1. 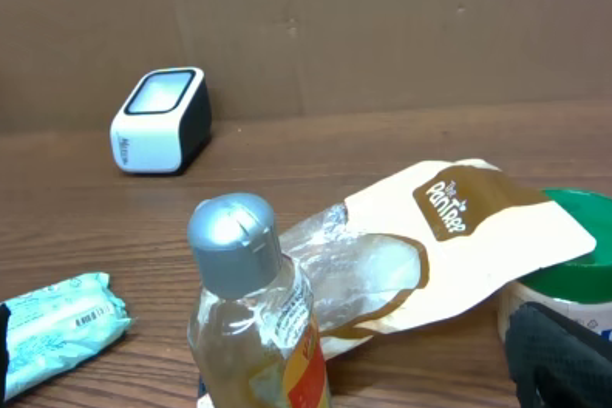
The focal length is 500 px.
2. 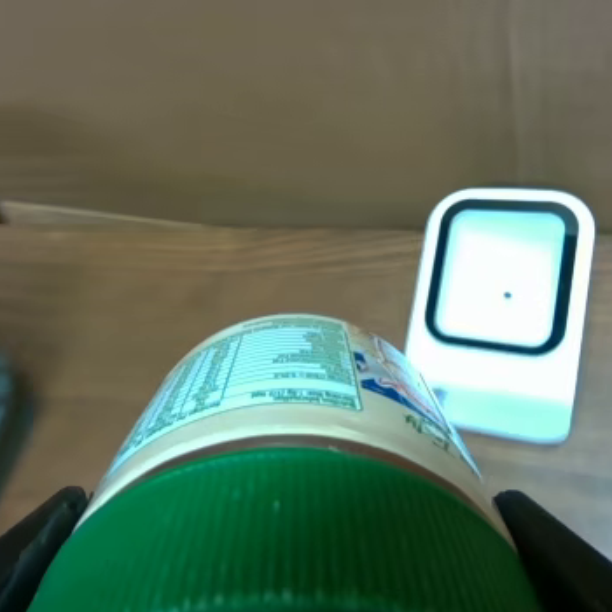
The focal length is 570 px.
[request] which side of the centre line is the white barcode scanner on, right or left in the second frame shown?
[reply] Right.
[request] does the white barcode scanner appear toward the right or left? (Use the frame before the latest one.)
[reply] Left.
